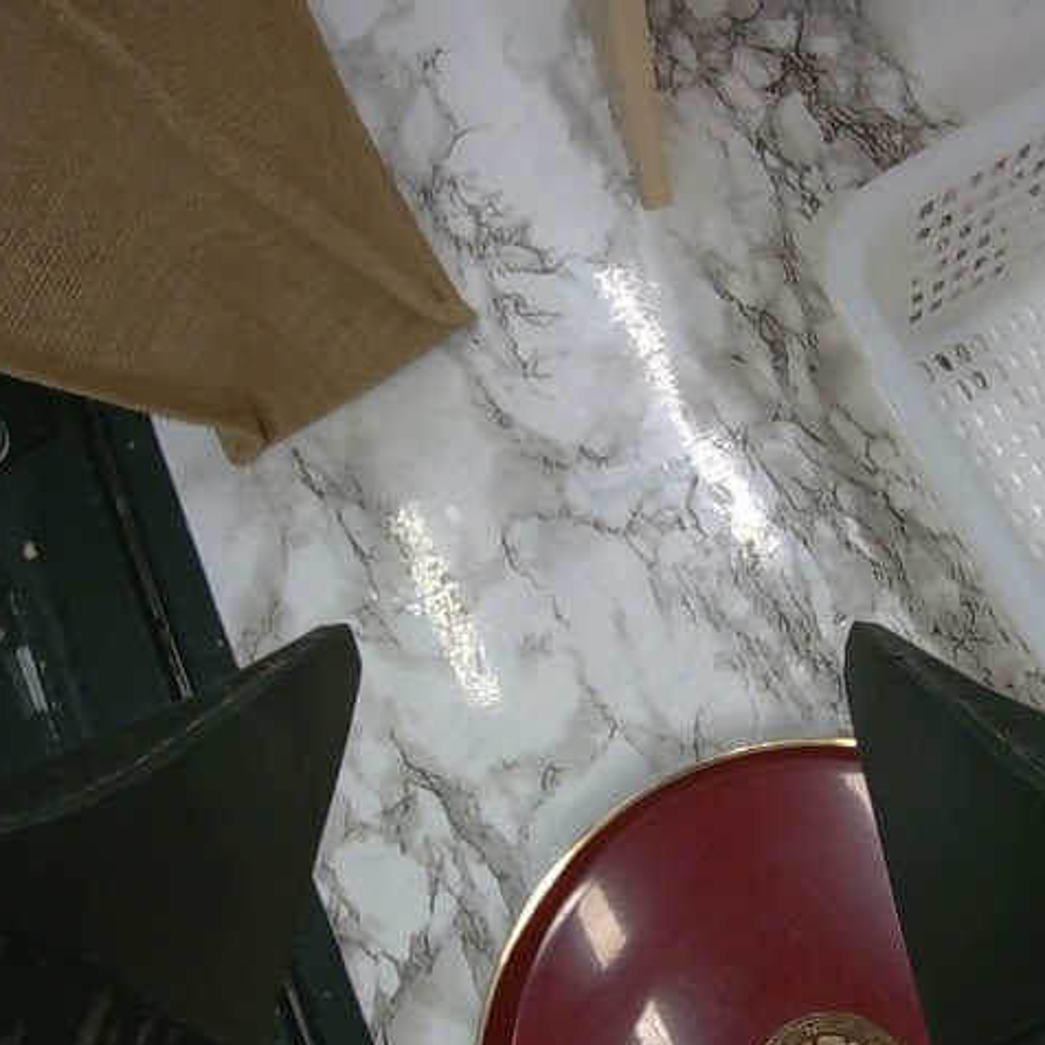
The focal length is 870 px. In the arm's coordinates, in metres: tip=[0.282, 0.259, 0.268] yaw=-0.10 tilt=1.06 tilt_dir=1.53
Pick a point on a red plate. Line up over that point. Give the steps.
Red plate: at (714, 923)
Spot straight below the gripper: (678, 676)
Gap right in the picture ≈ 0.014 m
Gap up in the picture ≈ -0.106 m
Picture right, in the arm's axes = (cos(yaw), sin(yaw)) = (cos(-0.10), sin(-0.10)) = (0.995, -0.100)
Picture up, in the arm's axes = (-sin(yaw), cos(yaw)) = (0.100, 0.995)
Move = gap right * picture right + gap up * picture up = 0.014 * (0.995, -0.100) + (-0.106) * (0.100, 0.995) = (0.003, -0.107) m
Target = tip + move = (0.282, 0.259) + (0.003, -0.107) = (0.285, 0.152) m
Length of the move = sqrt(0.003^2 + (-0.107)^2) = 0.107 m
Already lined up (within 0.02 m)? 0.107 >= 0.02, so no
